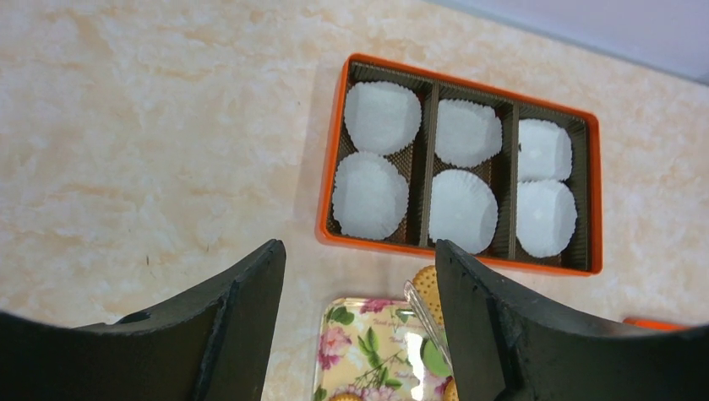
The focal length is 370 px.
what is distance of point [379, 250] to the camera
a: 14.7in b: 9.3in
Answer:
a: 14.7in
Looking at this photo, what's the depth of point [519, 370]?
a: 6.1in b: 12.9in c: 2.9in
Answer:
c: 2.9in
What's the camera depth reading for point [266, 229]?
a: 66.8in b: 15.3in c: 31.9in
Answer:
b: 15.3in
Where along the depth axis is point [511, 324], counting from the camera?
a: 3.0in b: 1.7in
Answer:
a: 3.0in
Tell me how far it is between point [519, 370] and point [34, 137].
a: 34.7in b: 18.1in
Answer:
b: 18.1in
